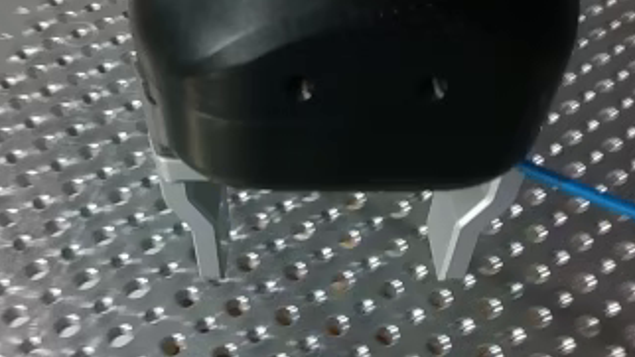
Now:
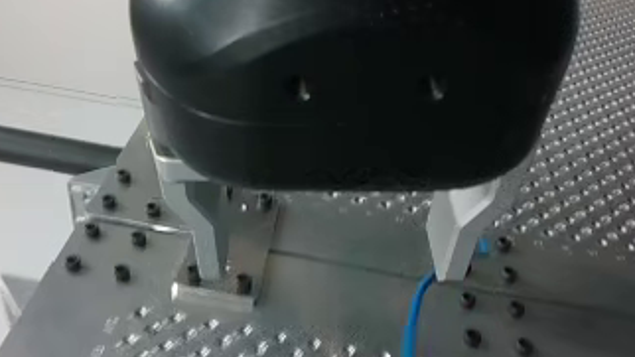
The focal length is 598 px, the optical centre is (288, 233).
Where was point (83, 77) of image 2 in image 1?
out of view
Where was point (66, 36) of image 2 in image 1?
out of view
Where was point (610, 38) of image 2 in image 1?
out of view
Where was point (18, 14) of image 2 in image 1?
out of view
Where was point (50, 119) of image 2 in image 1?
out of view
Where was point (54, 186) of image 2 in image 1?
out of view
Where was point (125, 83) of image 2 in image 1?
out of view
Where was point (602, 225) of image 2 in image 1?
out of view
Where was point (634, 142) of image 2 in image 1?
out of view
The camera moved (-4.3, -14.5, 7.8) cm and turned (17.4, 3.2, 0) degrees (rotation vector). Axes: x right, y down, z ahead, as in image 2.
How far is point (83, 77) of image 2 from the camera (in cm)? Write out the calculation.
Same point in image 1: out of view, so can't triangulate
Depth by eye ≈ 169.7 cm
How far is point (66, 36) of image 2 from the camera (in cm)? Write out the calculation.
Same point in image 1: out of view, so can't triangulate
Depth by eye ≈ 161.8 cm
